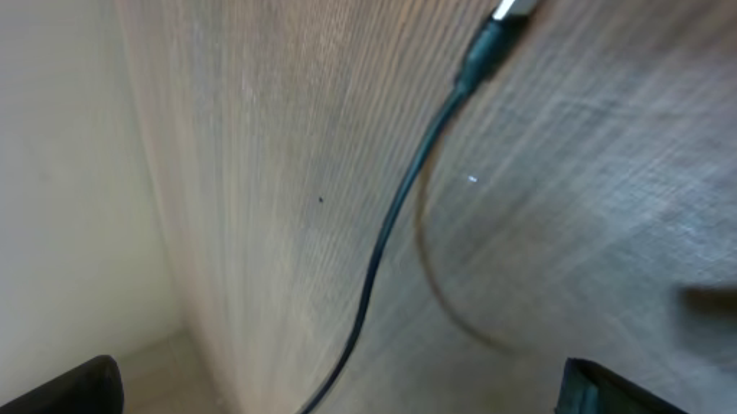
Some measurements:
Prompt: depth from camera for point (312, 155)
a. 0.203 m
b. 0.353 m
c. 0.117 m
d. 0.067 m
Response: a

Prompt: depth from camera for point (482, 23)
a. 0.245 m
b. 0.109 m
c. 0.164 m
d. 0.073 m
Response: b

Prompt: depth from camera for point (358, 228)
a. 0.047 m
b. 0.193 m
c. 0.095 m
d. 0.393 m
Response: b

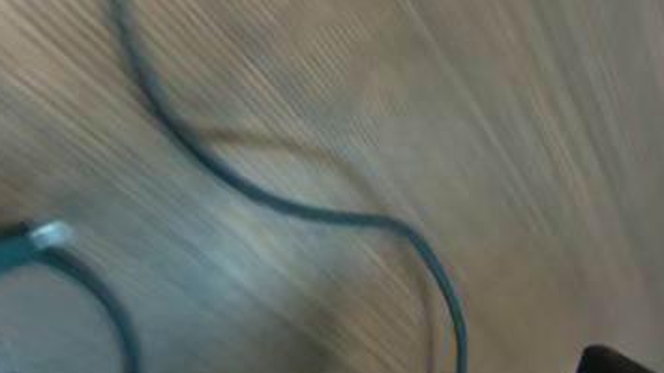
Prompt: depth from camera for point (331, 358)
a. 0.248 m
b. 0.057 m
c. 0.152 m
d. 0.093 m
Response: a

Prompt: depth from camera for point (312, 353)
a. 0.241 m
b. 0.524 m
Response: a

Prompt: depth from camera for point (120, 248)
a. 0.052 m
b. 0.325 m
c. 0.096 m
d. 0.176 m
Response: d

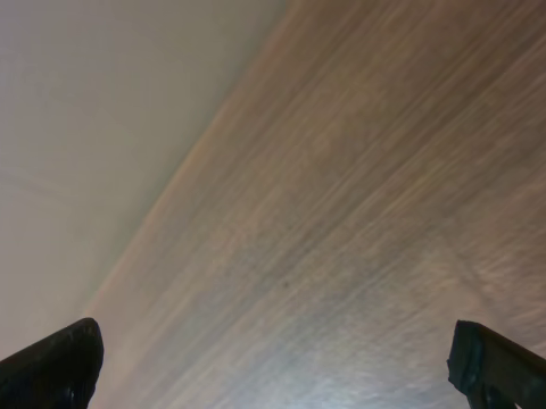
Prompt: depth from camera for point (309, 141)
a. 0.479 m
b. 0.271 m
Response: b

Prompt: depth from camera for point (178, 302)
a. 0.739 m
b. 0.161 m
c. 0.345 m
Response: c

Prompt: depth from camera for point (96, 41)
a. 0.187 m
b. 0.620 m
c. 0.103 m
d. 0.341 m
Response: d

